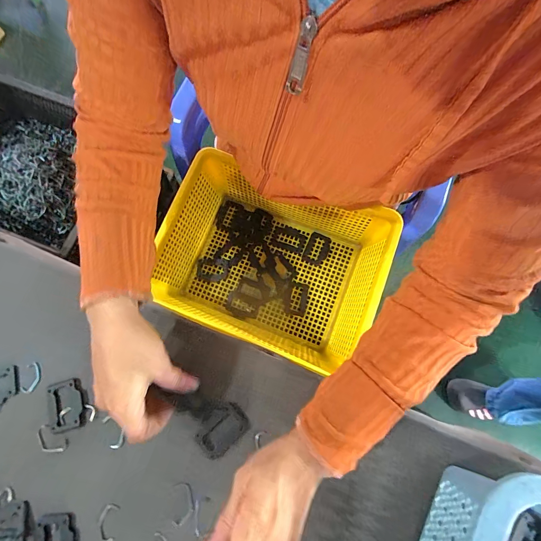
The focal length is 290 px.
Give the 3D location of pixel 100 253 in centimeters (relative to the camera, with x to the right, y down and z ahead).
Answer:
(-14.6, -1.5, 25.3)

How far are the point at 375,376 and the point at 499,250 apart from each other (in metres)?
0.140

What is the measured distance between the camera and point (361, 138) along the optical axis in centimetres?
20.7

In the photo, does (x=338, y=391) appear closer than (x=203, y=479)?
Yes

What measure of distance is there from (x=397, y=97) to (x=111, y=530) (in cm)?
45.1

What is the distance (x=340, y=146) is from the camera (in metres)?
0.222

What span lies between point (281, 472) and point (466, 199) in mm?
258

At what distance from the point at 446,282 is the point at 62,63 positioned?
78.99 inches

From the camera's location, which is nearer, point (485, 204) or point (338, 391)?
point (485, 204)

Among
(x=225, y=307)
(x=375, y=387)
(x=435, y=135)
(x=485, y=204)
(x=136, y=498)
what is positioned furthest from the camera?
(x=225, y=307)

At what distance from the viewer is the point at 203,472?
0.308 meters

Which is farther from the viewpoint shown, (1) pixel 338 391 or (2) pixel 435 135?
(1) pixel 338 391

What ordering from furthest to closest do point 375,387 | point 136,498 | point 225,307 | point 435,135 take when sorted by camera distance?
1. point 225,307
2. point 136,498
3. point 375,387
4. point 435,135

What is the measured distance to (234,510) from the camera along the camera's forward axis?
0.226 m

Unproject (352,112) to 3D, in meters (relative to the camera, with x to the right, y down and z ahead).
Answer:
(0.054, -0.104, 0.193)

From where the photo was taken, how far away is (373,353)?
0.275 metres

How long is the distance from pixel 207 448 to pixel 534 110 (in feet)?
1.229

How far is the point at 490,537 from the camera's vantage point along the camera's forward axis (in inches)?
7.86

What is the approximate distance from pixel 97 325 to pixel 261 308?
10.36 inches

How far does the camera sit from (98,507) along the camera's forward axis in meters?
0.302

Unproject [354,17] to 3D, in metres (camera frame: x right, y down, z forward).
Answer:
(0.042, -0.127, 0.147)

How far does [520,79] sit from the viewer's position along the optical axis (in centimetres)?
14.4

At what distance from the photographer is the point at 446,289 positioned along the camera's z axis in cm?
26.3
